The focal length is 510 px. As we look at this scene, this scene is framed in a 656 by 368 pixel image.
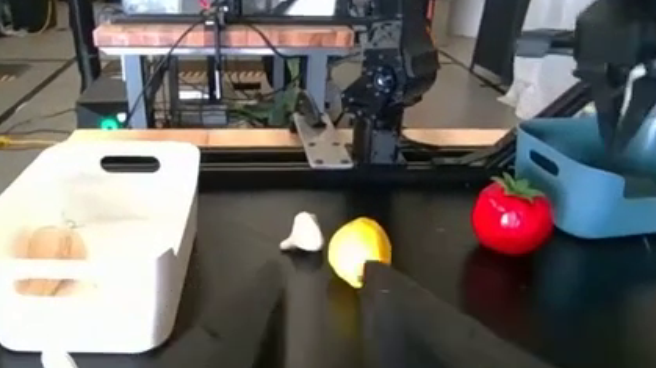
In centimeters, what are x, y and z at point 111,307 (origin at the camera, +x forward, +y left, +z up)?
(31.9, 14.2, -8.1)

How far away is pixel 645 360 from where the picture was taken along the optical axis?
373 mm

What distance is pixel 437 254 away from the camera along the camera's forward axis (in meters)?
0.477

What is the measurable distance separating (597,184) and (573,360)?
0.588ft

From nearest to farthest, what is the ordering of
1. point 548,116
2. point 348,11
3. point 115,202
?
1. point 115,202
2. point 548,116
3. point 348,11

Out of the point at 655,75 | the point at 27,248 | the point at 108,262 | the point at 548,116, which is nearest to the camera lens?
the point at 108,262

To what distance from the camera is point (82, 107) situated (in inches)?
76.82

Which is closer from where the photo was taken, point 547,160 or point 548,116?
point 547,160

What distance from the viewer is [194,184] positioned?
0.439 metres

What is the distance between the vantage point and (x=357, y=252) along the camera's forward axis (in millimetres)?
409

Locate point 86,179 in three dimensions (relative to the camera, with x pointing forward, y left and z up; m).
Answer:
(0.464, 0.230, 0.005)

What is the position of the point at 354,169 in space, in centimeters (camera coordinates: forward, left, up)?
(59.7, -2.9, 1.6)

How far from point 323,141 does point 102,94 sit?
5.520 ft

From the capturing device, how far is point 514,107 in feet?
12.570

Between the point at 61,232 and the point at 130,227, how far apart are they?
0.086 m

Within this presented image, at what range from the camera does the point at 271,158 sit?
63.2 centimetres

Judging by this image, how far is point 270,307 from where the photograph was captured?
0.079 metres

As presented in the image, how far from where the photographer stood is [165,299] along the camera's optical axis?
331 millimetres

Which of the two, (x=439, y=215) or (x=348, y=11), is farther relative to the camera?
(x=348, y=11)

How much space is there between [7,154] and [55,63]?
1.949 m

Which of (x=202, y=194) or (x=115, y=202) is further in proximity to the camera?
(x=202, y=194)

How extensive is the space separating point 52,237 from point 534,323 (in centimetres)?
38.3

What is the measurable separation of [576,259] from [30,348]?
463mm
